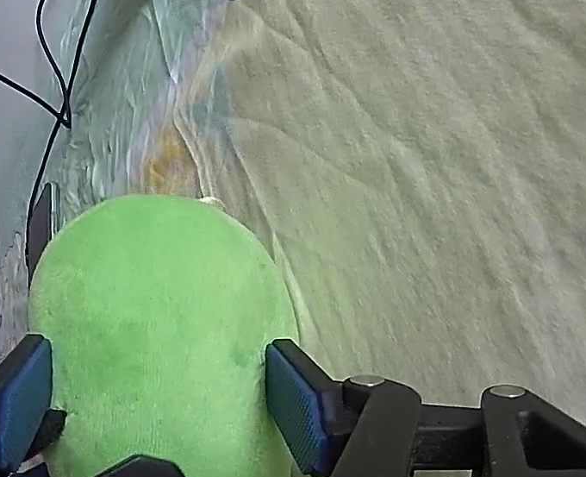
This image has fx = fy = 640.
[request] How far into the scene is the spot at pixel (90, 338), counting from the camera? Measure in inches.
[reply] 5.1 in, roughly.
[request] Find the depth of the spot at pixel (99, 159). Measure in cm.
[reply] The depth is 39.5 cm.
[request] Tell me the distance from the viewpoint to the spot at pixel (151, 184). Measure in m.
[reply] Its depth is about 0.308 m.
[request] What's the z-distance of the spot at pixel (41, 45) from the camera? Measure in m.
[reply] Around 0.550 m.
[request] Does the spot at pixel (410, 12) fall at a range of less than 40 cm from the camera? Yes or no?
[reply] yes
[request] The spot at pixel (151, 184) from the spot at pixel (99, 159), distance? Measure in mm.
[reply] Straight line: 105 mm.
